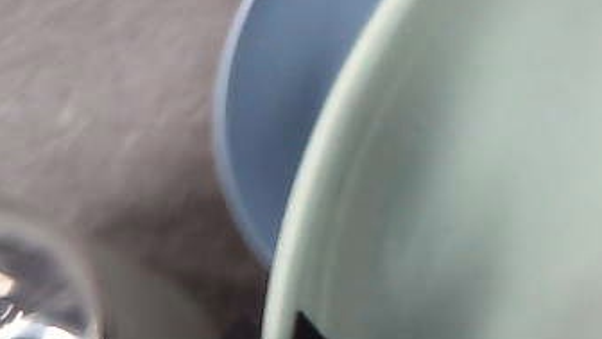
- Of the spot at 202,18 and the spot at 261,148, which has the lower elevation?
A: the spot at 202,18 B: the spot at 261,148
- A: the spot at 202,18
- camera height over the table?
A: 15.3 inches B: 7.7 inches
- A: 15.3 inches
